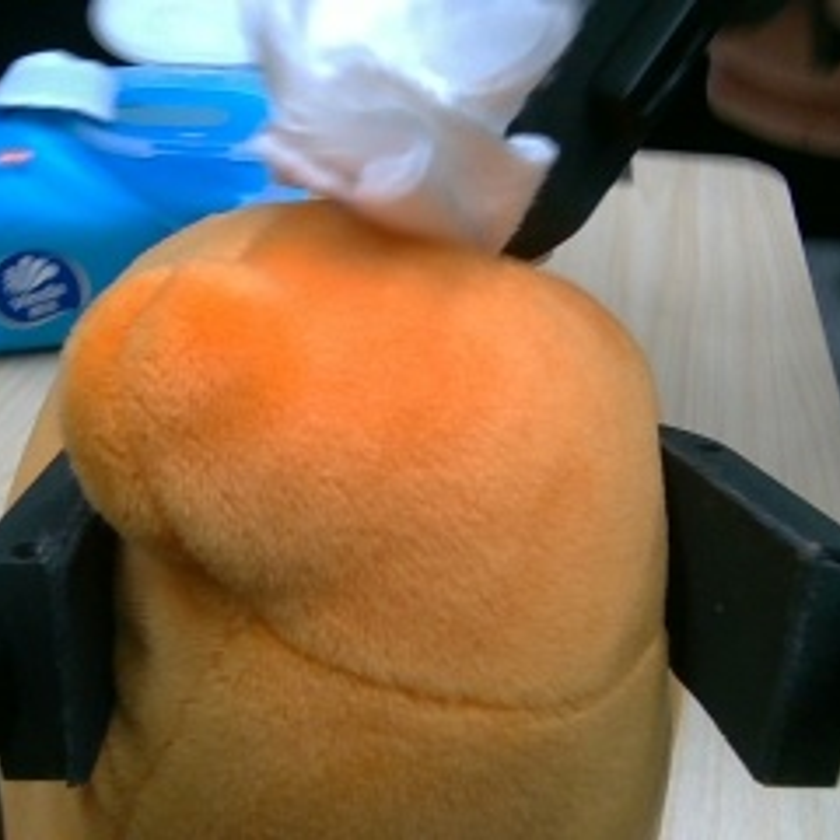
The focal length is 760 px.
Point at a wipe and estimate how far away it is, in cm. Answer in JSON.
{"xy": [400, 78], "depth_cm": 7.5}
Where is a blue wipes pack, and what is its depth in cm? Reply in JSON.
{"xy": [96, 155], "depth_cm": 26.7}
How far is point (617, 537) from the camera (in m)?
0.072
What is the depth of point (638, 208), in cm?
36.2
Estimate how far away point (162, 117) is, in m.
0.288
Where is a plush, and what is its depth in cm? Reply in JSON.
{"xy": [351, 414], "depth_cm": 6.4}
